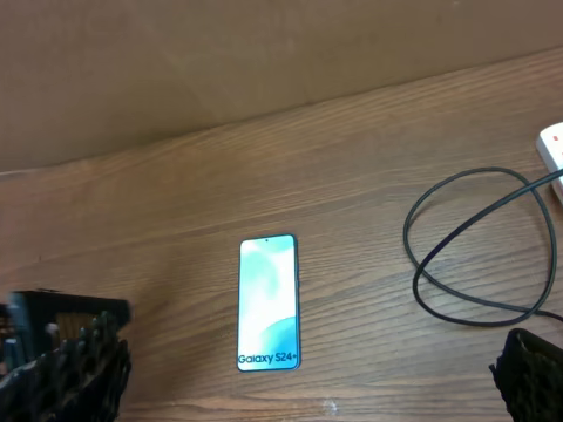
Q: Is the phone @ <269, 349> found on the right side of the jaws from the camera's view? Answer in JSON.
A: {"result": false}
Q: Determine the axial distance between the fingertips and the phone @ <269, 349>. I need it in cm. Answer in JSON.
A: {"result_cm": 25.6}
